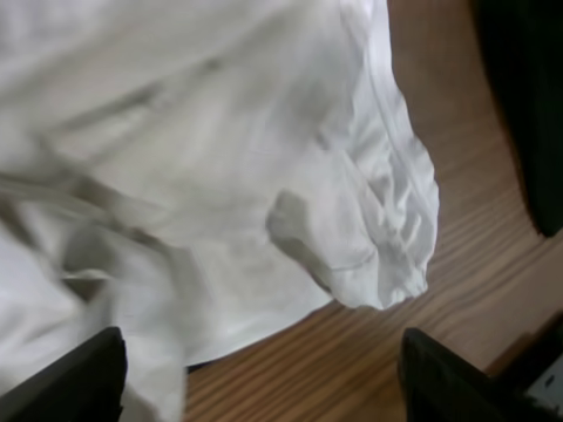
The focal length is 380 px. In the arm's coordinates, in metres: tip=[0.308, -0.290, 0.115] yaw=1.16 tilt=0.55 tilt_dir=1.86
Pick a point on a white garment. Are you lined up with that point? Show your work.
White garment: at (160, 158)
Spot straight below the gripper: (168, 253)
Error right in the picture ~ -0.006 m
Error up in the picture ~ 0.049 m
Picture right, in the arm's axes = (cos(yaw), sin(yaw)) = (cos(1.16), sin(1.16)) = (0.399, 0.917)
Picture up, in the arm's axes = (-sin(yaw), cos(yaw)) = (-0.917, 0.399)
Move = error right * picture right + error up * picture up = -0.006 * (0.399, 0.917) + 0.049 * (-0.917, 0.399) = (-0.047, 0.014) m
Target = tip + move = (0.308, -0.290) + (-0.047, 0.014) = (0.261, -0.276) m
Length of the move = sqrt((-0.047)**2 + 0.014**2) = 0.049 m
Lined up (within 0.02 m)? 0.049 >= 0.02, so no
